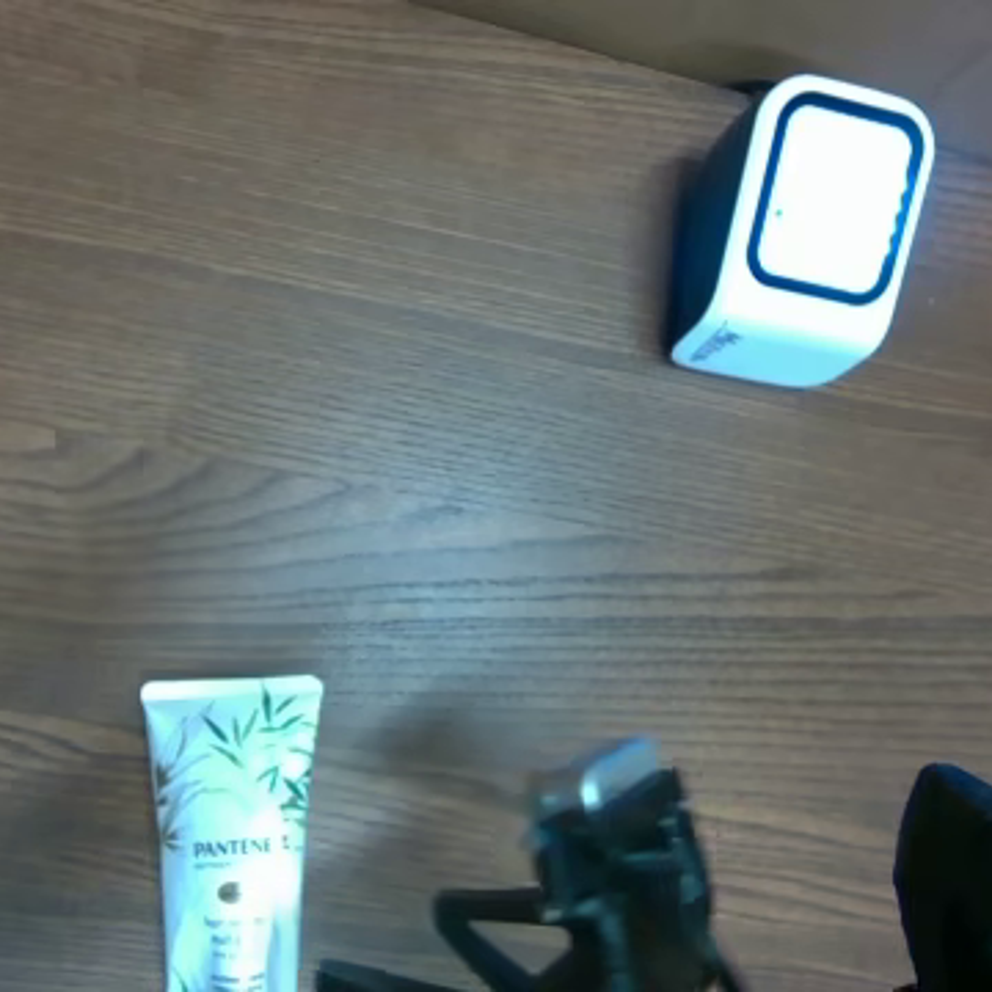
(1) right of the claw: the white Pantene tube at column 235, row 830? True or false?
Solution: False
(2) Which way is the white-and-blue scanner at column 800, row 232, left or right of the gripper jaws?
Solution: right
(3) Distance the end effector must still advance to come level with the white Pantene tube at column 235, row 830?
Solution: Approximately 19.9 centimetres.
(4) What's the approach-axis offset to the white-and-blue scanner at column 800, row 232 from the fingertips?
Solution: Approx. 34.0 centimetres.
